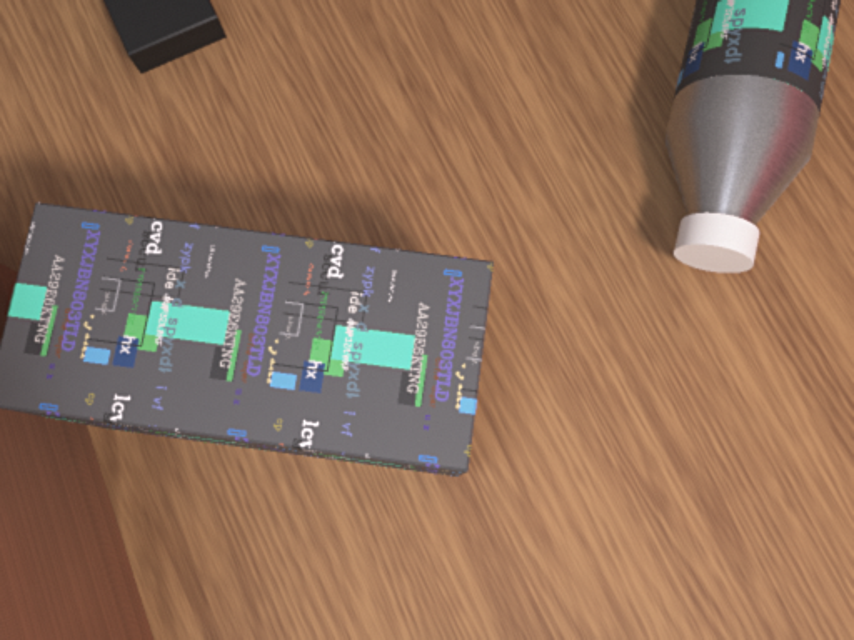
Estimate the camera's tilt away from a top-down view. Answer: 12 degrees.
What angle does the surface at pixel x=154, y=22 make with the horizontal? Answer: 0 degrees.
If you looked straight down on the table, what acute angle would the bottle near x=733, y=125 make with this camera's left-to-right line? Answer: 75 degrees.
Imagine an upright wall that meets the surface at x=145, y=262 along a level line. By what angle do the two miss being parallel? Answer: 90 degrees.
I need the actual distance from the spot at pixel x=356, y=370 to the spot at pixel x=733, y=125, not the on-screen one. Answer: 174 millimeters.
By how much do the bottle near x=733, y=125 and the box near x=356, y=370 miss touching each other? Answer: 81 millimeters.
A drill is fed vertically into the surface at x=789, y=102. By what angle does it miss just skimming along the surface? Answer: 71 degrees.
